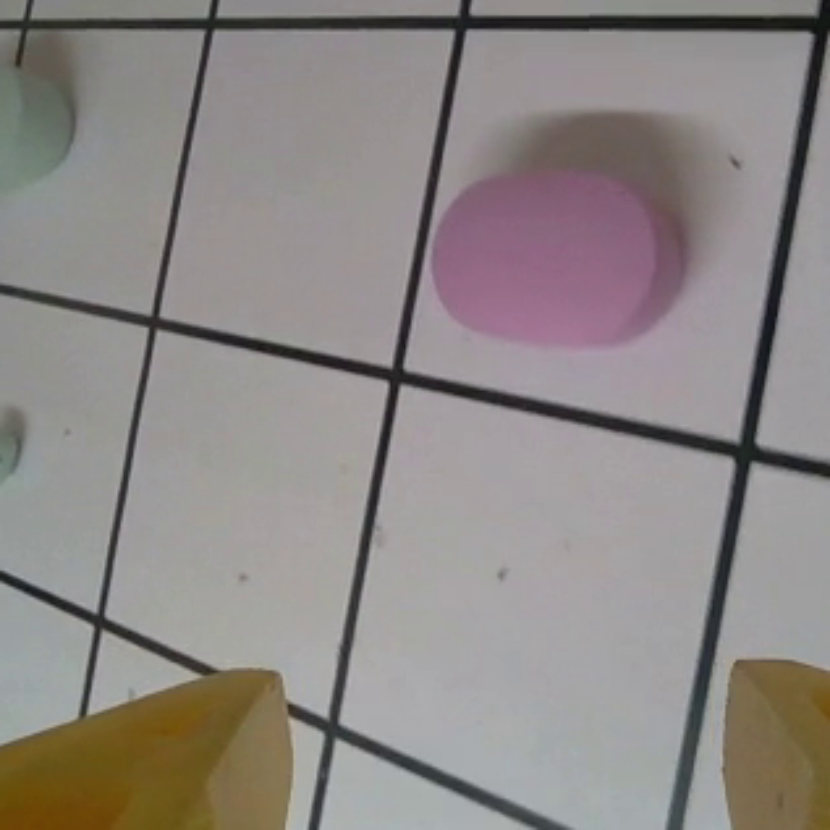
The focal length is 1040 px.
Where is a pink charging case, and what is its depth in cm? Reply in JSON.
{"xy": [564, 260], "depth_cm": 23.8}
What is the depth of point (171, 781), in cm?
6.9
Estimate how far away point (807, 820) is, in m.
0.071
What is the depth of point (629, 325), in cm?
23.5
